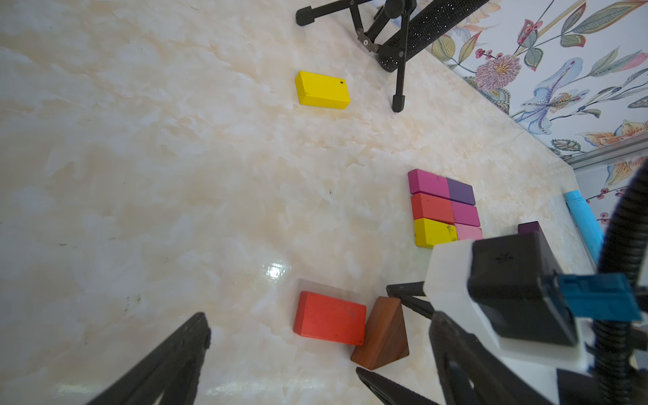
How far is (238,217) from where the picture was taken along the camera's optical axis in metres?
0.18

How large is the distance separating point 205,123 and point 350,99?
176mm

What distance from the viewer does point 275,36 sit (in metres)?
0.26

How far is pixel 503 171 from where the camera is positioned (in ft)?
1.45

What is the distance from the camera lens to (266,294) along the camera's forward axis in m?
0.18

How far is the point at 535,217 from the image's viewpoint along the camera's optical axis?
454mm

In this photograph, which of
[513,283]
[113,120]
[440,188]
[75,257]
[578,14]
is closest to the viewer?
[513,283]

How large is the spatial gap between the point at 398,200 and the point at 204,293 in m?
0.22

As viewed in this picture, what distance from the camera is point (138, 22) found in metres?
0.19

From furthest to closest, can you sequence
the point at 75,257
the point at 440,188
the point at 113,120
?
the point at 440,188, the point at 113,120, the point at 75,257

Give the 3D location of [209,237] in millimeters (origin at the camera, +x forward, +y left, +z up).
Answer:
(171, 83, -28)

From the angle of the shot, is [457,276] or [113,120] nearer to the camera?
[457,276]

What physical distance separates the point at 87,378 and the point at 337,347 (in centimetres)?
16.0

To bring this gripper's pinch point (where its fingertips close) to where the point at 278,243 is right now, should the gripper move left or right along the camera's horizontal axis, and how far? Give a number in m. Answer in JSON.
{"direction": "left", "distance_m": 0.036}

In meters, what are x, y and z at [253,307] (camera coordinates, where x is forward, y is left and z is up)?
(0.172, 0.051, -0.078)

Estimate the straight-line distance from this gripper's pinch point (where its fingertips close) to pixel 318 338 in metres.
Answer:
0.10

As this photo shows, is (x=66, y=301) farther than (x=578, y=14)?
No

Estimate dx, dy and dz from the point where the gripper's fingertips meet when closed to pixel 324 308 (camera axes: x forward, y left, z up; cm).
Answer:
(8.8, -0.3, -3.3)

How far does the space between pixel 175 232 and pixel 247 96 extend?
5.20 inches

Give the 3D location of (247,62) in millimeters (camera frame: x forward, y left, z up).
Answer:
(230, 74, 127)

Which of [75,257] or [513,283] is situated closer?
[513,283]

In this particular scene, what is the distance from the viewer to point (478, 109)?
0.47 meters

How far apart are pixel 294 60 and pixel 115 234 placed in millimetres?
229

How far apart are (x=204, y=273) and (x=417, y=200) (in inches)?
9.40

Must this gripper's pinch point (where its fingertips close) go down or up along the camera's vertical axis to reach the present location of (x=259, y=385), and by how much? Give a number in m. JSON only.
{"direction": "down", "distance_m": 0.074}

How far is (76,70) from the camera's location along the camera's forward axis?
160 millimetres

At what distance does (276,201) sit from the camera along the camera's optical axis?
0.20 meters
